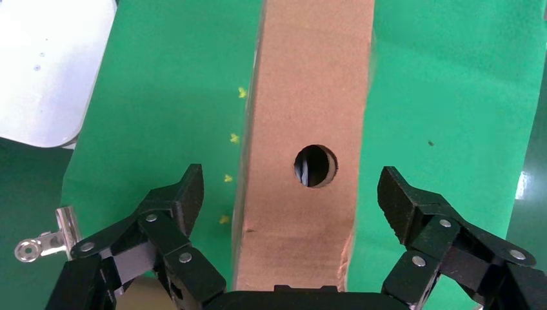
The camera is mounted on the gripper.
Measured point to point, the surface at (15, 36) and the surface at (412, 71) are 54 cm apart.
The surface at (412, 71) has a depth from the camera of 39 cm.
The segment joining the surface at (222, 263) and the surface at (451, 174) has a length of 34 cm.
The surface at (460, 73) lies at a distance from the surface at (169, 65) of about 41 cm.
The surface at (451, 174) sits 39 cm from the camera.
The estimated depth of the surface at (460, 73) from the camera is 40 cm.
